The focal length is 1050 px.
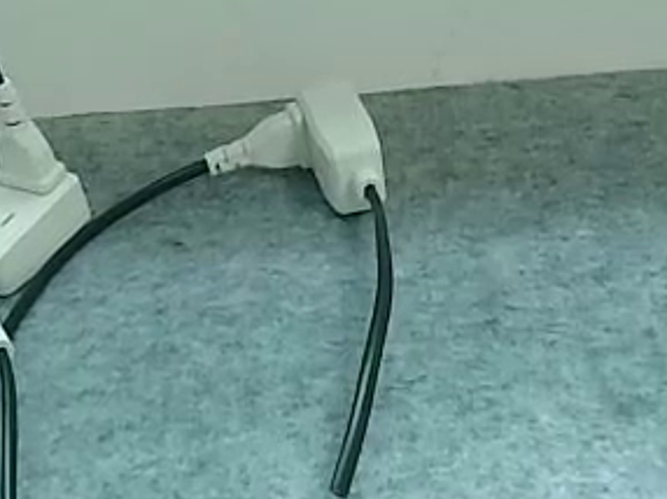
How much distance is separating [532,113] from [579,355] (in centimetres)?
14.6

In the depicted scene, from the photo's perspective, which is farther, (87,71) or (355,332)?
(87,71)

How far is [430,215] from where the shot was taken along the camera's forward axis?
1.207 feet

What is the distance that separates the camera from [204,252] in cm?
35.4

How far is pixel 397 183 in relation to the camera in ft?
1.27

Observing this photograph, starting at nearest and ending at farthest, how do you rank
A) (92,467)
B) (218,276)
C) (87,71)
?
(92,467) < (218,276) < (87,71)

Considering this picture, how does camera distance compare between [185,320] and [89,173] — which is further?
[89,173]

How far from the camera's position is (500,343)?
1.016ft

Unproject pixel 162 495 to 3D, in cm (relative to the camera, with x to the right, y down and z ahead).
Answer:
(-4.4, 6.3, 26.3)

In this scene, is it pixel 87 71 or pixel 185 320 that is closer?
pixel 185 320

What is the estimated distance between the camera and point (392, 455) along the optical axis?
27.3 cm

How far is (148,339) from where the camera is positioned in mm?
316

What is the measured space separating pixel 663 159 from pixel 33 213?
0.22 m

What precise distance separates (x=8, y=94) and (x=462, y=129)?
0.572 feet

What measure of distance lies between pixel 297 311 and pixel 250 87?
0.479ft

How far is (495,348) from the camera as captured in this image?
0.31 m

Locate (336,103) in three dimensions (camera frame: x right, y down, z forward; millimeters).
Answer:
(1, -51, 377)

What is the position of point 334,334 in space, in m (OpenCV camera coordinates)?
(0.000, 0.025, 0.316)

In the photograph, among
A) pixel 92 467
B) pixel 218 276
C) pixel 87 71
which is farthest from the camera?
pixel 87 71

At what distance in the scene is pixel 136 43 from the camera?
425 millimetres

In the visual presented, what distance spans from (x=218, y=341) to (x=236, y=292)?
0.082ft

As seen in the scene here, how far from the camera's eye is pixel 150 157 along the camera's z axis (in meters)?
0.41

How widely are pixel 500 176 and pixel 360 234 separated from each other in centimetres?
6.0
